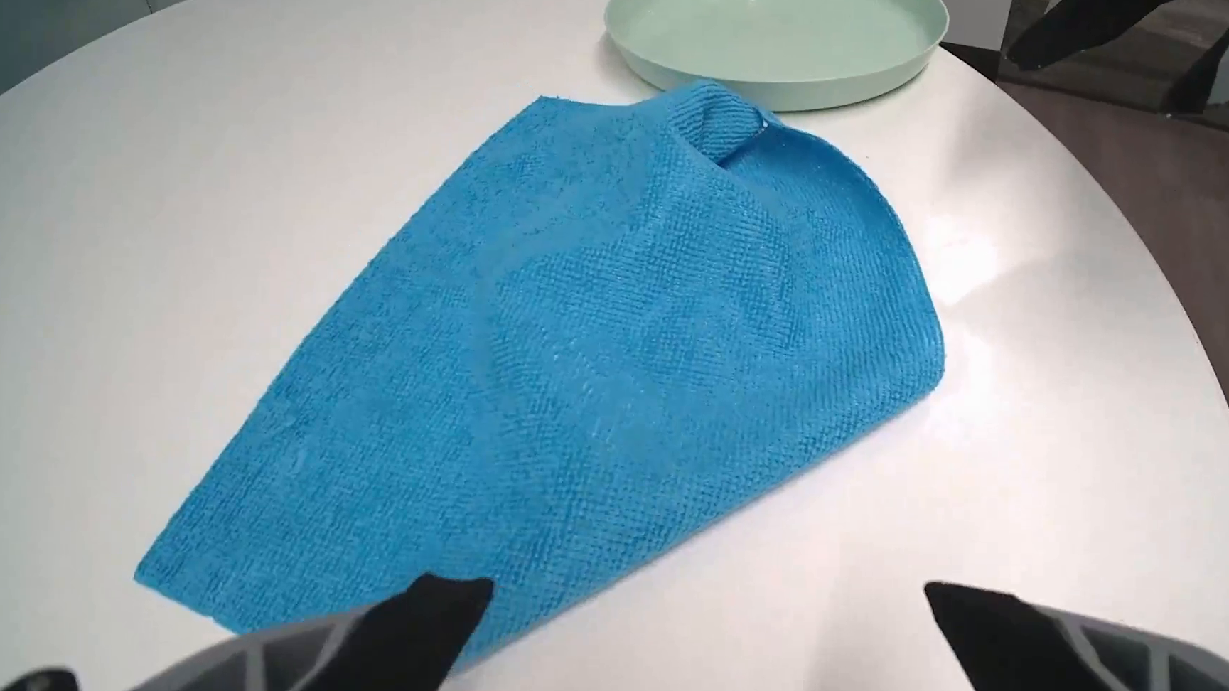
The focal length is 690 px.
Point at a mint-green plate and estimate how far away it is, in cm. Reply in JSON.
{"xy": [792, 28], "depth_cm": 38.4}
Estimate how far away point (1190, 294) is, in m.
1.327
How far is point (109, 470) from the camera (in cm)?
20.7
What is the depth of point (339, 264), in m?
0.266
